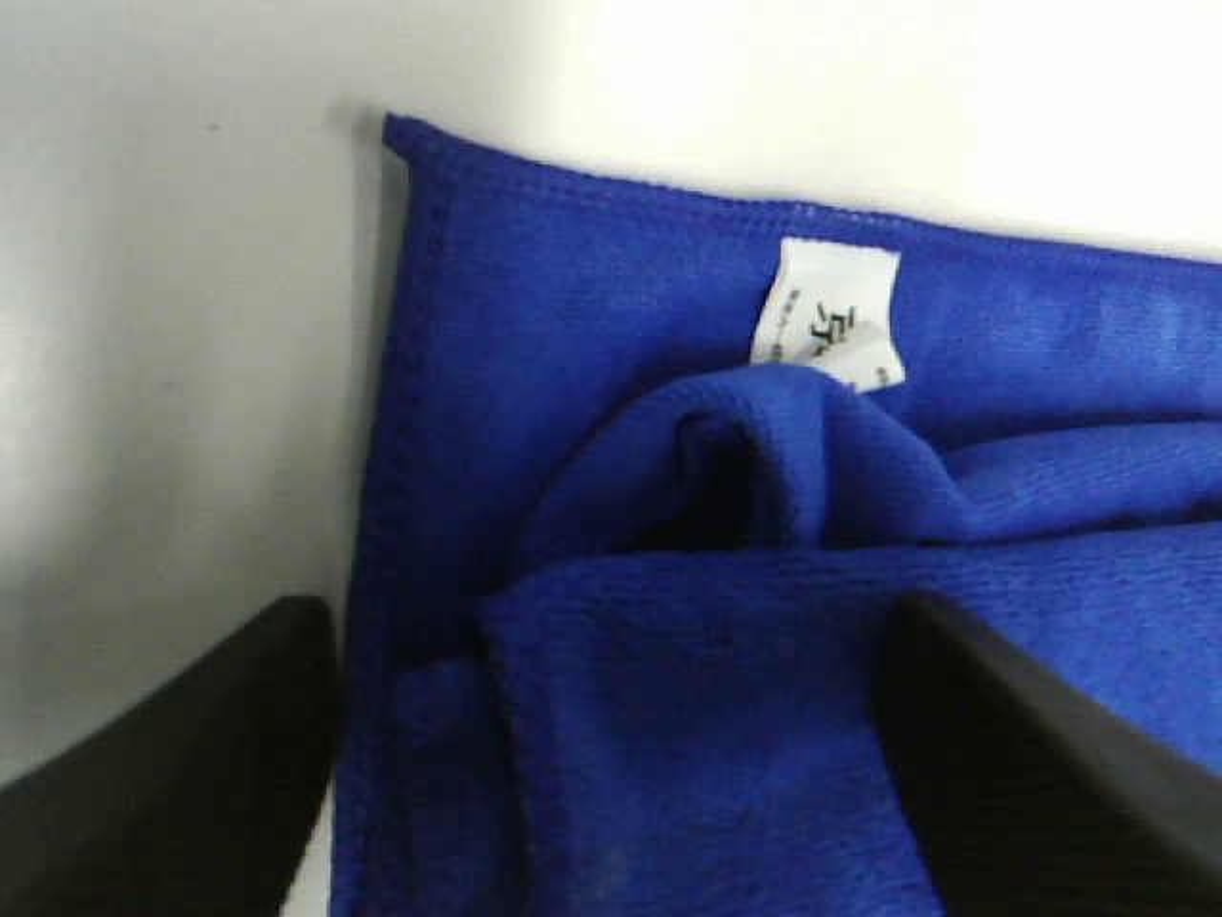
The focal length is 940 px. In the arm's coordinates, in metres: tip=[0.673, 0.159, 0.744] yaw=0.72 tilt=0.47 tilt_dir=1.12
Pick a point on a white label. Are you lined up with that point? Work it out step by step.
White label: at (825, 316)
Spot straight below the gripper: (606, 664)
Offset right in the picture ≈ 0.050 m
Offset up in the picture ≈ 0.042 m
Picture right, in the arm's axes = (cos(yaw), sin(yaw)) = (cos(0.72), sin(0.72)) = (0.752, 0.659)
Picture up, in the arm's axes = (-sin(yaw), cos(yaw)) = (-0.659, 0.752)
Move = offset right × picture right + offset up × picture up = 0.050 × (0.752, 0.659) + 0.042 × (-0.659, 0.752) = (0.010, 0.065) m
Goal = tip + move = (0.673, 0.159) + (0.010, 0.065) = (0.683, 0.224) m
Distance to move = √(0.010² + 0.065²) = 0.066 m
Lined up (within 0.02 m)? 0.066 ≥ 0.02, so no
